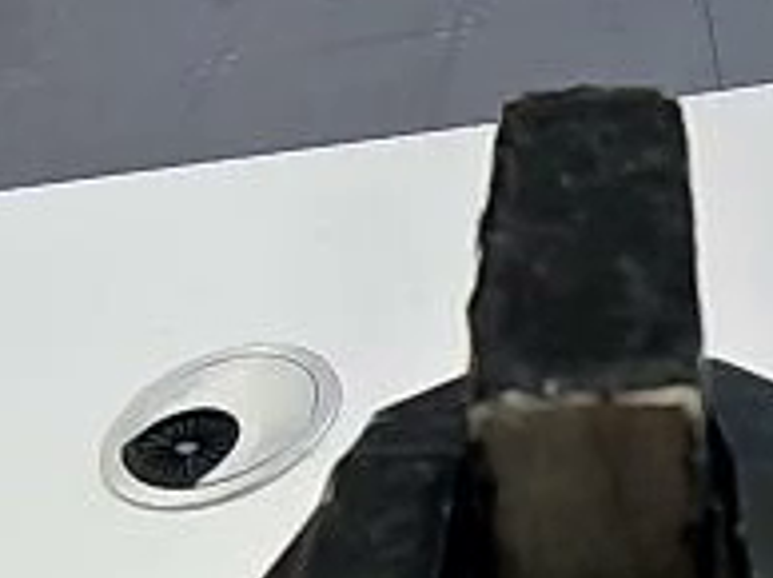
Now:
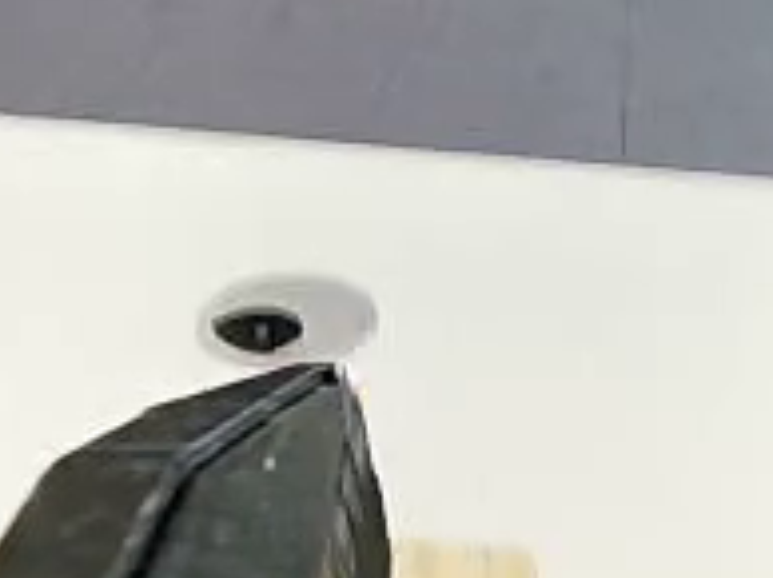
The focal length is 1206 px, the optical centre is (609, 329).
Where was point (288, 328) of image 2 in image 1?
[221, 439]
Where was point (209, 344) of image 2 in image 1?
[115, 485]
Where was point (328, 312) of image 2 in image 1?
[272, 401]
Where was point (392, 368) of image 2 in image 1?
hidden
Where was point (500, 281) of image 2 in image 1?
hidden
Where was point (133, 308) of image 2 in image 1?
[38, 448]
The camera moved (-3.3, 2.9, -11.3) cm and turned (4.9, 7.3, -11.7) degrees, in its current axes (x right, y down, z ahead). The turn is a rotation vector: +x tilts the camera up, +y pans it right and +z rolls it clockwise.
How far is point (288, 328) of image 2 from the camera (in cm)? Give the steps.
In image 1: (221, 439)
Lens distortion: small
Without the rotation = (221, 439) rotated by (-4.9, -7.3, 11.7) degrees = (13, 449)
Disparity in x = 13 − 288 = -275 px
Pixels from centre = 13 − 609 = -596 px
Depth = (focal length × move right − pixels from centre × move ahead) ÷ disparity = (1206 × (-3.3) − (-596) × (-11.3)) ÷ (-275) = (-3979.8 − 6734.8) ÷ (-275) = -10714.6 ÷ (-275) = 39.0 cm
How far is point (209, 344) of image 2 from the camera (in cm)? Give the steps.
In image 1: (115, 485)
Lens distortion: small
Without the rotation = (115, 485) rotated by (-4.9, -7.3, 11.7) degrees = (-116, 476)
Disparity in x = -116 − 209 = -325 px
Pixels from centre = -116 − 609 = -725 px
Depth = (focal length × move right − pixels from centre × move ahead) ÷ disparity = (1206 × (-3.3) − (-725) × (-11.3)) ÷ (-325) = (-3979.8 − 8192.5) ÷ (-325) = -12172.3 ÷ (-325) = 37.5 cm
